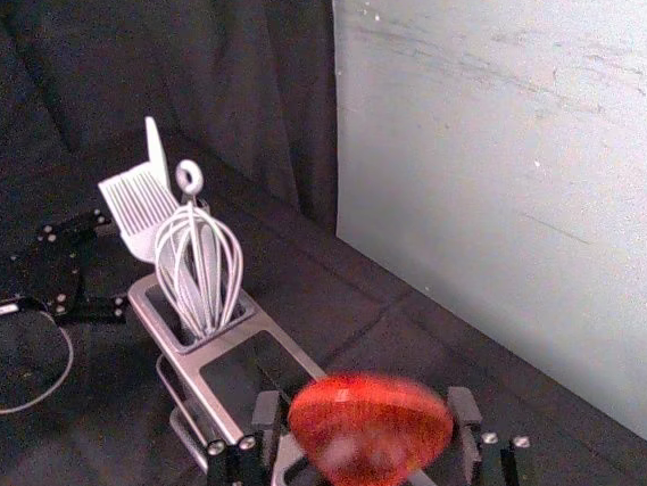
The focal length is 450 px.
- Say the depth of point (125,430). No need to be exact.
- 39 centimeters
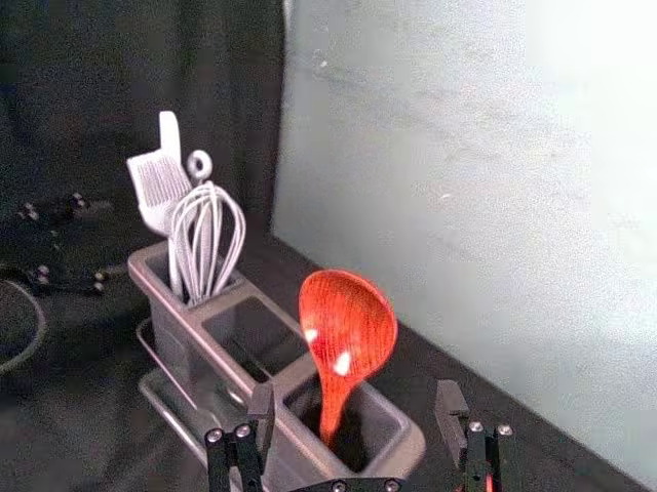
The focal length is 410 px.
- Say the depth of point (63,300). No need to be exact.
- 45 centimeters
